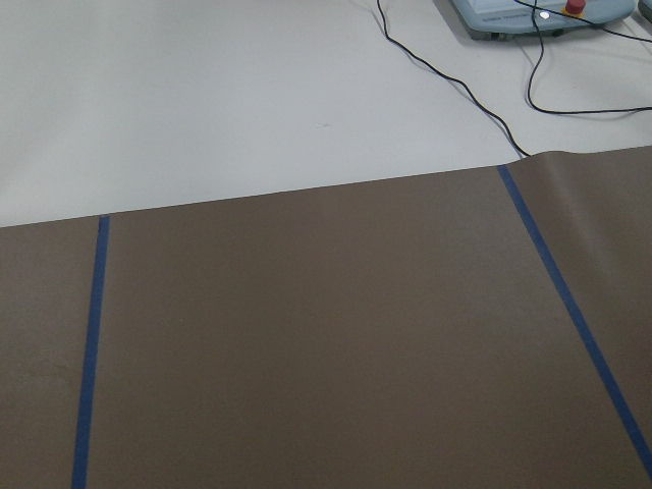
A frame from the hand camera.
[request] Which one is closer to the lens, the spot at pixel 354,399 or the spot at pixel 200,257, in this image?
[reply] The spot at pixel 354,399, I think.
